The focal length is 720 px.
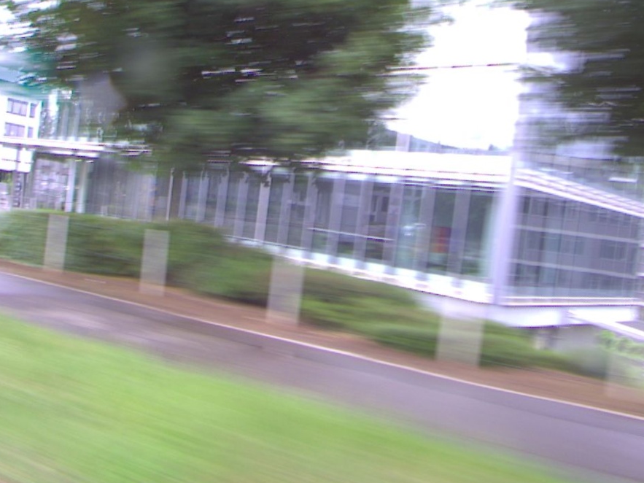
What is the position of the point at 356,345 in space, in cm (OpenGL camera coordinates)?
(45, -128, -919)

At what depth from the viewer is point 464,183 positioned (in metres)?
24.0

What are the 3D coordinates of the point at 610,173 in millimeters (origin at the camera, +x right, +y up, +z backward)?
(3818, 873, -9370)

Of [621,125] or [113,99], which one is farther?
[113,99]

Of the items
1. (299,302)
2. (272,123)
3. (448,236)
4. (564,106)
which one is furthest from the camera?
(448,236)

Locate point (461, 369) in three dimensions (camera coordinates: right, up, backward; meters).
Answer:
(1.63, -1.44, -8.33)

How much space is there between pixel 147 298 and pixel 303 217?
21.6 meters

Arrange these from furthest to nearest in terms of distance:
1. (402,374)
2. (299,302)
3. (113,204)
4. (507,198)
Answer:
(113,204) > (507,198) > (299,302) > (402,374)

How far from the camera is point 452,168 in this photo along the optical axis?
80.7 feet

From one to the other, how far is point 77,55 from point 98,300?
190 inches

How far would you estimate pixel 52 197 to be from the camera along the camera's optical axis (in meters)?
45.4

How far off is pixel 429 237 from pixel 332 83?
13643mm

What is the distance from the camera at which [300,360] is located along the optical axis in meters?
7.84

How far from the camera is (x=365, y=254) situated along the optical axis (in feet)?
88.8

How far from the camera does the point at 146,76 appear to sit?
10.3 m

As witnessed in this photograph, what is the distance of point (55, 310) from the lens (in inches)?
364

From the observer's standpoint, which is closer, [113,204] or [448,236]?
[448,236]

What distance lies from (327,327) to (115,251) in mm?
4579

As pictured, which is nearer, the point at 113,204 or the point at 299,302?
the point at 299,302

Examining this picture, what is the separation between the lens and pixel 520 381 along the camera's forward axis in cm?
802

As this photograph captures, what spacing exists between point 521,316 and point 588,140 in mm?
16211

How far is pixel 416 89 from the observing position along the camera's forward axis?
1192 cm

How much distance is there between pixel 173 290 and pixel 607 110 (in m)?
7.25
